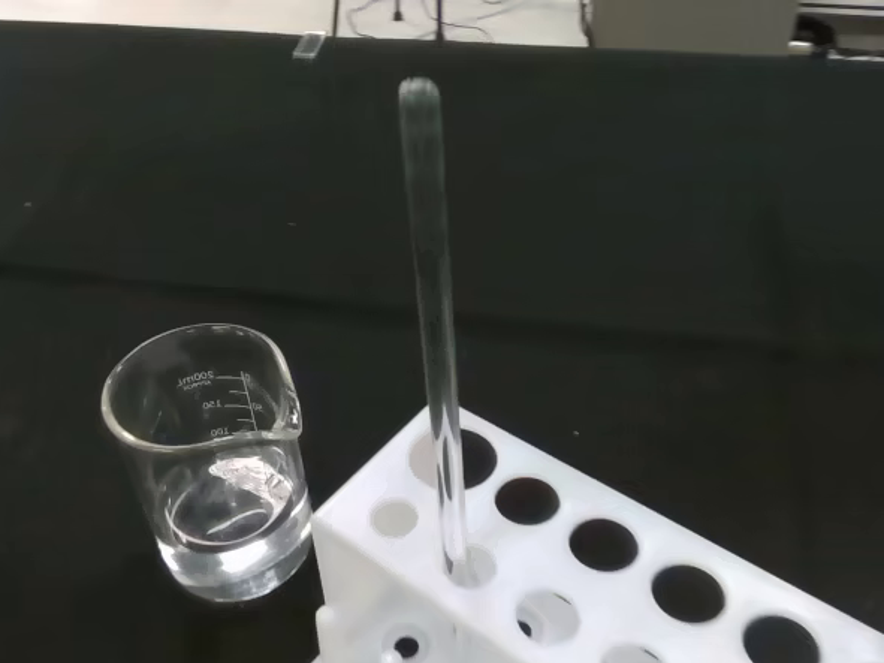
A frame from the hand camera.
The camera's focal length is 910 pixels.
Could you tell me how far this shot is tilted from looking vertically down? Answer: Approx. 48 deg.
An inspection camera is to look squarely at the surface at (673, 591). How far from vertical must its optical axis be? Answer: Approx. 17 deg.
